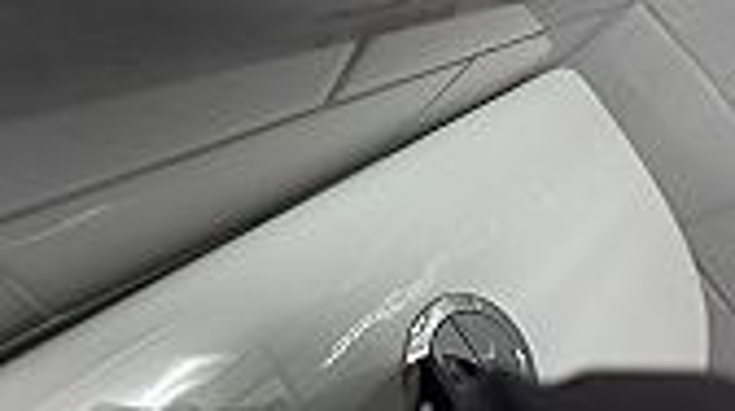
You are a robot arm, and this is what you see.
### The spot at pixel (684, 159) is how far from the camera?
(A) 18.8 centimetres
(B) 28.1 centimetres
B

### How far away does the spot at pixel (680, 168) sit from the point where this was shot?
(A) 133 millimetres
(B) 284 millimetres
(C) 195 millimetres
B

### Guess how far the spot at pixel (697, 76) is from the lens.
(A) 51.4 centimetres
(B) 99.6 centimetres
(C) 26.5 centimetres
C

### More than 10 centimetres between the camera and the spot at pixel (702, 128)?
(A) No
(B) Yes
B

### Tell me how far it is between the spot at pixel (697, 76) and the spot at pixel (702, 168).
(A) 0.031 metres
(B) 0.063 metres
B

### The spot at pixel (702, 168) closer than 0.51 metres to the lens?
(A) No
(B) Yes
B

